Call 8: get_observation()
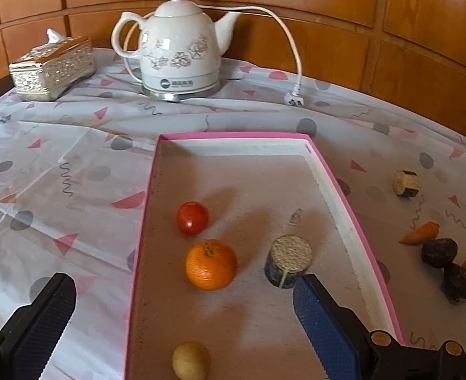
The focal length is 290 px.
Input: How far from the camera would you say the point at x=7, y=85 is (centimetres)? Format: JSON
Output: {"result_cm": 59.1}
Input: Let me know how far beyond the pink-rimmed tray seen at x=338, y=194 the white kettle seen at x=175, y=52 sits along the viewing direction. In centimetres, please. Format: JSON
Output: {"result_cm": 15.1}
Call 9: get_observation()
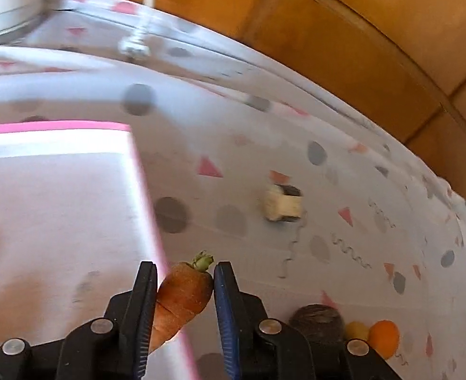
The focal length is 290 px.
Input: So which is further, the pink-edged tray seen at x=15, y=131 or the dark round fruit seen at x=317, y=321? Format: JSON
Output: {"result": "dark round fruit"}
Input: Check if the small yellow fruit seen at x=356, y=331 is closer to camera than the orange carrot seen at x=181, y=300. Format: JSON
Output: {"result": false}
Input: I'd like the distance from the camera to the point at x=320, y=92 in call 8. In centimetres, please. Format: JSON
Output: {"result_cm": 53.6}
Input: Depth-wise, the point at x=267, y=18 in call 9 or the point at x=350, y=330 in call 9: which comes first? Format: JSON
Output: {"result": "point at x=350, y=330 in call 9"}
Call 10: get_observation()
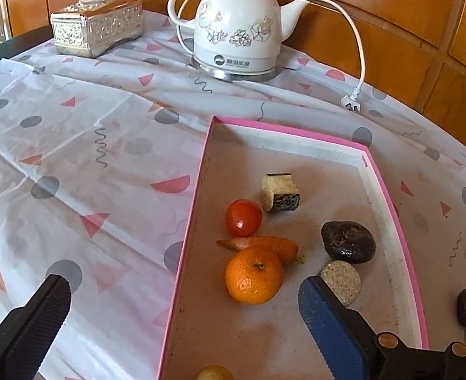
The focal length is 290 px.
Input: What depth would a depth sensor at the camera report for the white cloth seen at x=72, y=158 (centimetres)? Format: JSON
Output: {"result_cm": 27.3}
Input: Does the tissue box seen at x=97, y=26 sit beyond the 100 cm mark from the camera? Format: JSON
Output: {"result": false}
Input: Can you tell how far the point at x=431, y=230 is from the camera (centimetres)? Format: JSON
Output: {"result_cm": 30.0}
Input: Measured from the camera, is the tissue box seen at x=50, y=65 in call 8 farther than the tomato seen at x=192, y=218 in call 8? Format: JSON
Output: {"result": true}
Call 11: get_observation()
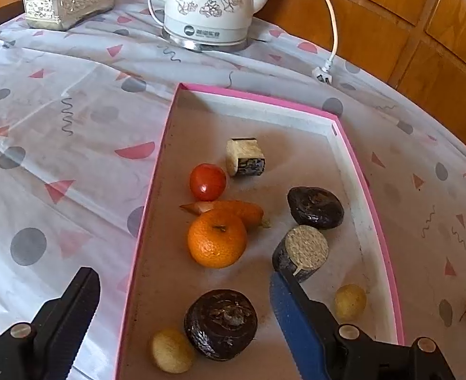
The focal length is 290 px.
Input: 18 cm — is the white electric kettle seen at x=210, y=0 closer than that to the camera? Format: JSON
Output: {"result": false}
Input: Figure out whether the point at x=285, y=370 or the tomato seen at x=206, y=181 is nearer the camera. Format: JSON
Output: {"result": "point at x=285, y=370"}
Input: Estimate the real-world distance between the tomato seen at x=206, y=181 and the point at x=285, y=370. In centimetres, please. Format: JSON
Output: {"result_cm": 14.9}
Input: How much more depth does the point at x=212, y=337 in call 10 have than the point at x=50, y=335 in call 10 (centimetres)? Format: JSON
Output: {"result_cm": 10.0}
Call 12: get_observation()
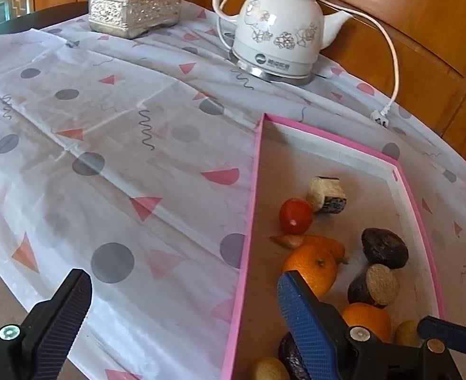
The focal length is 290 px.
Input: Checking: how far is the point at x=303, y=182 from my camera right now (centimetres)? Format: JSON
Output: {"result_cm": 29.2}
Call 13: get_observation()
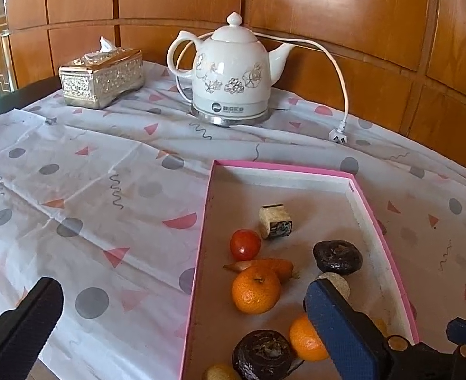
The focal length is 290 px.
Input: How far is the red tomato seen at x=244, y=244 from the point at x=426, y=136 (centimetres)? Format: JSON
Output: {"result_cm": 50.0}
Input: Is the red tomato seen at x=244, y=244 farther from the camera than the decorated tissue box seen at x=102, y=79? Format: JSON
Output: {"result": false}
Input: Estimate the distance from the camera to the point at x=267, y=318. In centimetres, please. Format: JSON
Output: {"result_cm": 22.7}
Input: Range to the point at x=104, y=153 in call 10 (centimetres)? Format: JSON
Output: {"result_cm": 28.6}
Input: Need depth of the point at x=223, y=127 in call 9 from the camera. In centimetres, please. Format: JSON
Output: {"result_cm": 30.0}
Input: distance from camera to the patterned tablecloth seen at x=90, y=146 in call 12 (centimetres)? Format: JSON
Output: {"result_cm": 25.5}
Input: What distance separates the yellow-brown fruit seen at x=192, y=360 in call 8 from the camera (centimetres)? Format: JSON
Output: {"result_cm": 15.5}
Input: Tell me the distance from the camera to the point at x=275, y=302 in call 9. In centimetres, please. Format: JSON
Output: {"result_cm": 22.3}
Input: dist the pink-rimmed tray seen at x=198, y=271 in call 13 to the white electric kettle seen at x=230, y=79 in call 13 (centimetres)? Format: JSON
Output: {"result_cm": 34.8}
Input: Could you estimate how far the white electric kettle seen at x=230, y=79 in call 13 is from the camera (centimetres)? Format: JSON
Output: {"result_cm": 46.8}
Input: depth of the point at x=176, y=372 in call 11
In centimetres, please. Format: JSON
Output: {"result_cm": 13.6}
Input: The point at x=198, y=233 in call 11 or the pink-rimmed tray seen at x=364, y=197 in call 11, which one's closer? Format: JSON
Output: {"result": "point at x=198, y=233 in call 11"}
